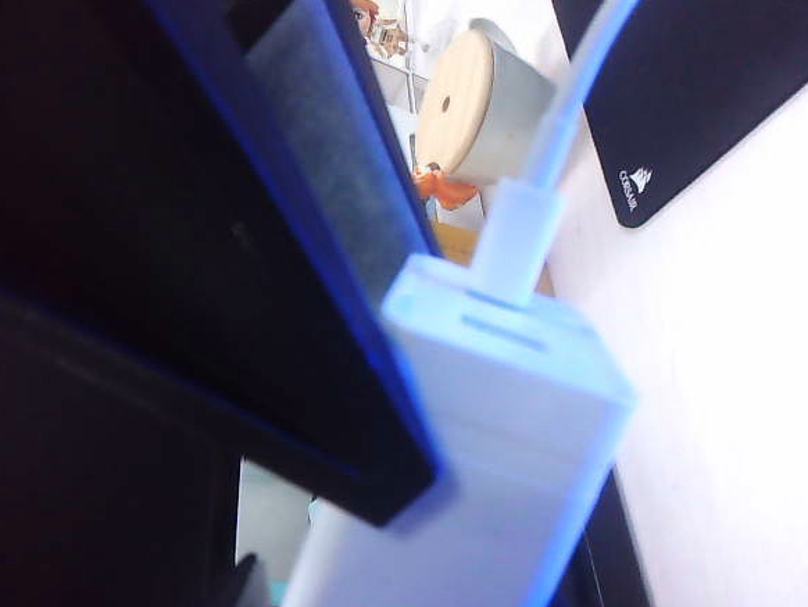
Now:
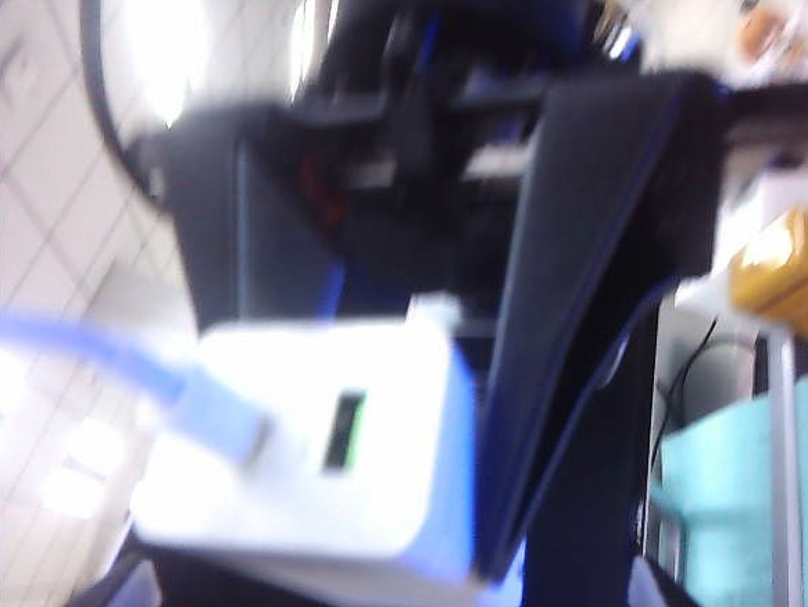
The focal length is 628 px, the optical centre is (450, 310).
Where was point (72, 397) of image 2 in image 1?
out of view
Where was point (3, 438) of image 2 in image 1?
out of view
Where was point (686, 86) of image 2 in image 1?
moved
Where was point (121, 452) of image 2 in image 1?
out of view
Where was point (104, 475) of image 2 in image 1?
out of view
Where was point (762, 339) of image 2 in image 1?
hidden
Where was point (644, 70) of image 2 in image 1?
moved
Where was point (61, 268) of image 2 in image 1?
out of view
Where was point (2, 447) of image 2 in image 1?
out of view
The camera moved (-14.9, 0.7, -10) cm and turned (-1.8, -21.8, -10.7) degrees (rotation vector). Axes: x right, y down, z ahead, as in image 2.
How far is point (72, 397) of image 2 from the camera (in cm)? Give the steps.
In image 1: out of view, so can't triangulate
Depth ≈ 369.8 cm
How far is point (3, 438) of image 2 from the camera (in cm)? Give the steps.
In image 1: out of view, so can't triangulate
Depth ≈ 316.2 cm
